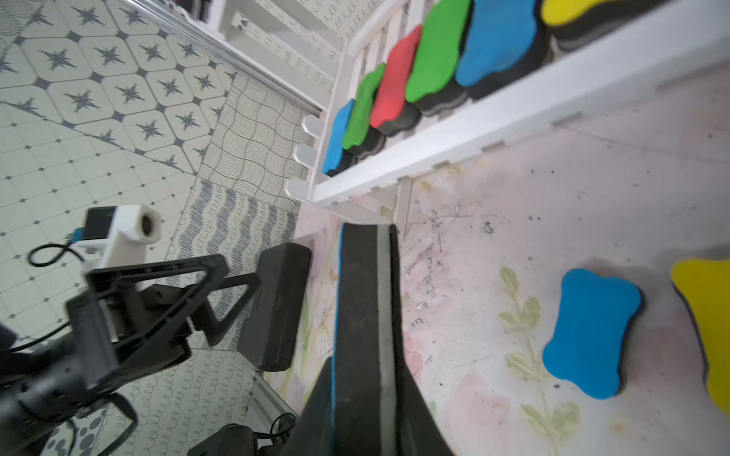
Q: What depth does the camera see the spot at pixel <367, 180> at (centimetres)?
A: 19.7 centimetres
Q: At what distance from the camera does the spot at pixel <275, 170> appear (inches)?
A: 29.2 inches
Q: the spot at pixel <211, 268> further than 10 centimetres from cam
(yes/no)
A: yes
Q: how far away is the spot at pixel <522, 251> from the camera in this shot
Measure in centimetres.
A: 22.8 centimetres
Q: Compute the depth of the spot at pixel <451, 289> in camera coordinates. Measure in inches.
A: 10.8 inches
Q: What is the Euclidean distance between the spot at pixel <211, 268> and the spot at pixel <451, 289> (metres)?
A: 0.227 metres
